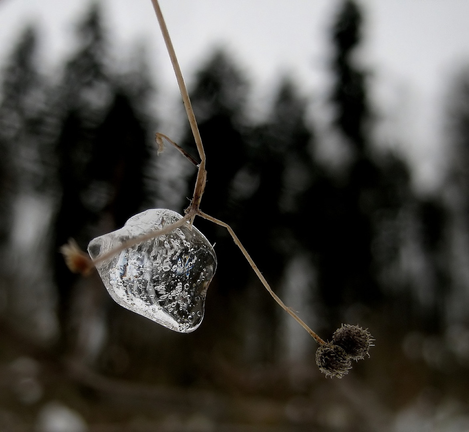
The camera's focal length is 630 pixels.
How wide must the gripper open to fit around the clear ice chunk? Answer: 1.8 centimeters.
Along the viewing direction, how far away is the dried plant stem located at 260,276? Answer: 8.9 centimeters.
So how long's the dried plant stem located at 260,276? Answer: 2.5 centimeters.
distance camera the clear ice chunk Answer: 9.6 centimeters.
